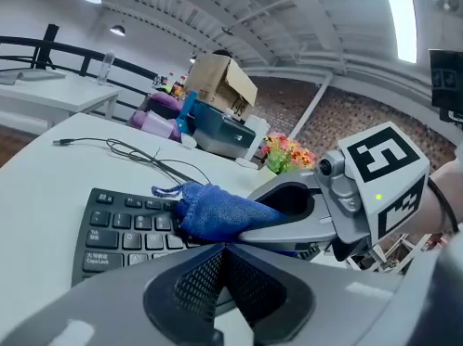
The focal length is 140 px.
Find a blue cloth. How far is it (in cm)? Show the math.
Position in the image: (215, 215)
Edge pixels: (203, 238), (222, 190)
Size in the image = sqrt((222 - 203)**2 + (238 - 190)**2) = 52 px
Real size ~ 5.0 cm
Depth = focal length * real size / size in the image = 140 * 5.0 / 52 = 13.5 cm
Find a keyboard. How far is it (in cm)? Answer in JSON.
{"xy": [124, 228], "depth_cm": 10.2}
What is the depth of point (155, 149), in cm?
30.3
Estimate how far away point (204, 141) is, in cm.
49.7
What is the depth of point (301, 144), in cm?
215.2
